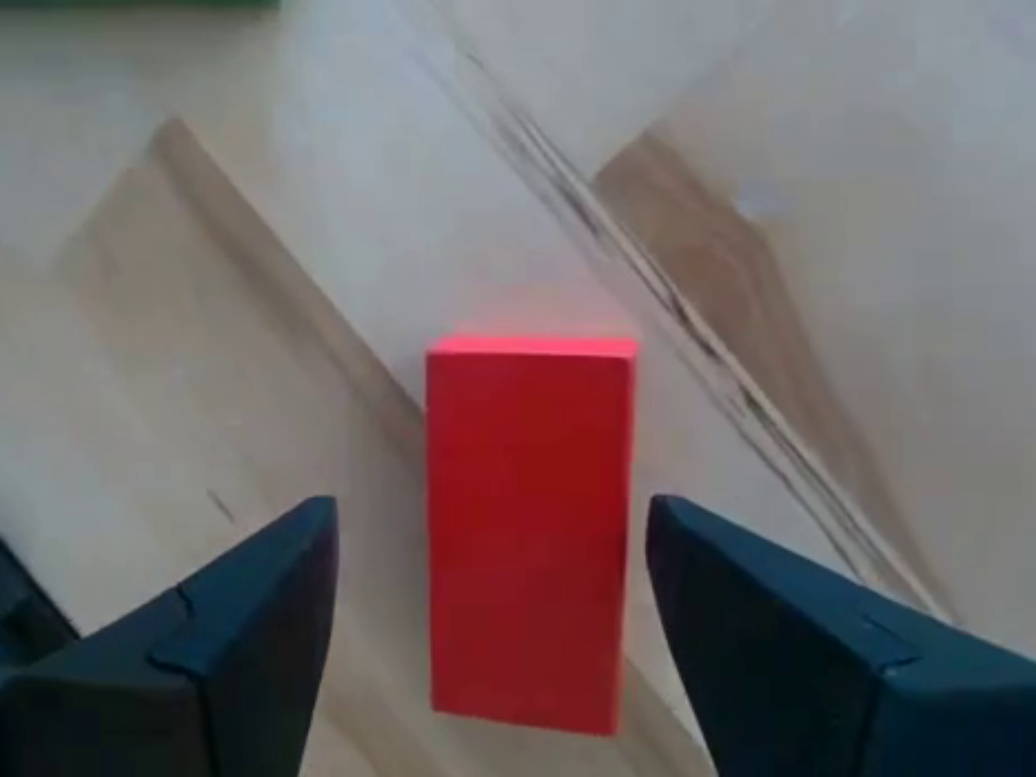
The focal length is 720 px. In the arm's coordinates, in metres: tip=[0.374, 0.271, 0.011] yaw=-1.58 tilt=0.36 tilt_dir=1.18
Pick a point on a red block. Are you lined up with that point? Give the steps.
Red block: pixel (531, 396)
Where the gripper would land: (503, 524)
Error right in the picture ≈ 0.005 m
Error up in the picture ≈ 0.021 m
Picture right, in the arm's axes = (cos(yaw), sin(yaw)) = (cos(-1.58), sin(-1.58)) = (-0.009, -1.000)
Picture up, in the arm's axes = (-sin(yaw), cos(yaw)) = (1.000, -0.009)
Move = error right × picture right + error up × picture up = 0.005 × (-0.009, -1.000) + 0.021 × (1.000, -0.009) = (0.021, -0.005) m
New position = tip + move = (0.374, 0.271) + (0.021, -0.005) = (0.395, 0.266) m
Length of the move = √(0.021² + (-0.005)²) = 0.022 m
Lined up (within 0.02 m)? 0.022 ≥ 0.02, so no
